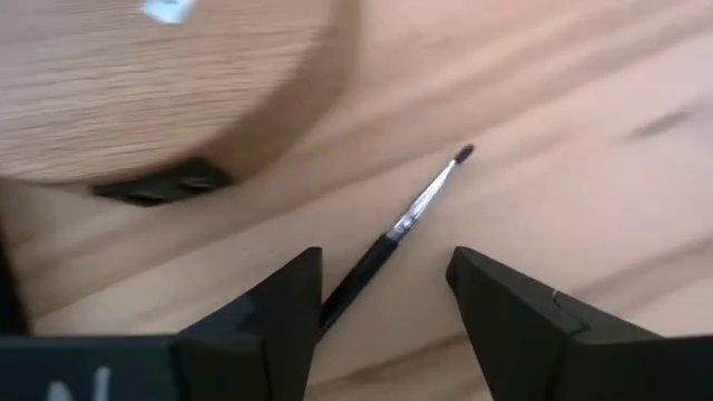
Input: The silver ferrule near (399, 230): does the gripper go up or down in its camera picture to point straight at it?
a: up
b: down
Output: a
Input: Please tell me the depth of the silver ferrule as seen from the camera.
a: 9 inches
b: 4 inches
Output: b
